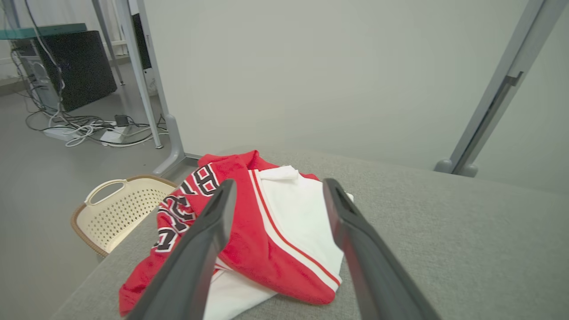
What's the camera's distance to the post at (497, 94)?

54.5 centimeters

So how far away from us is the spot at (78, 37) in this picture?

139.3 centimeters

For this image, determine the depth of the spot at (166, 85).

78.5 centimeters

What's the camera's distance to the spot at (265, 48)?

63.1 centimeters

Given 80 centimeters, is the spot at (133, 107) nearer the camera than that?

no

